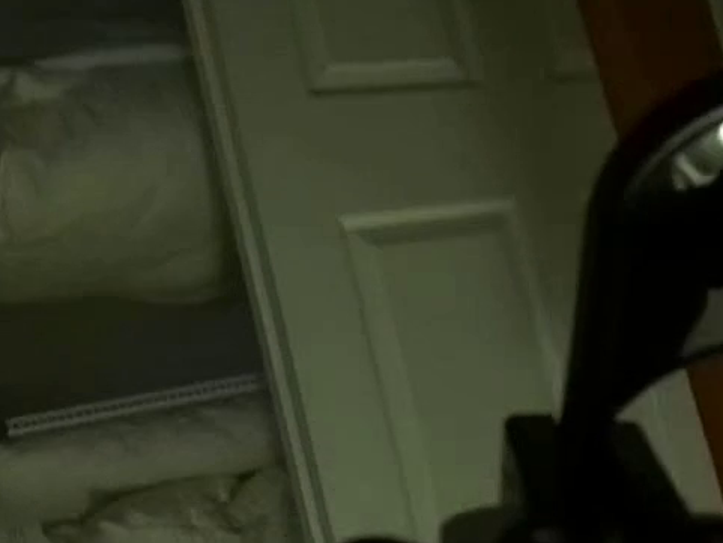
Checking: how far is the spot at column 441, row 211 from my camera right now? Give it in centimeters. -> Roughly 155.3 cm.
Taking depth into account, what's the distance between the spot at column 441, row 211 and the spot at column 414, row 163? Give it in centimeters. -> Roughly 7.7 cm.
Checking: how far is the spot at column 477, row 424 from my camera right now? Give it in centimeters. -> Roughly 147.6 cm.
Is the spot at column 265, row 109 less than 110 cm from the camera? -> Nope.
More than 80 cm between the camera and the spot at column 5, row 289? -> Yep.
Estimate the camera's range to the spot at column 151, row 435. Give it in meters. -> Roughly 1.591 m.
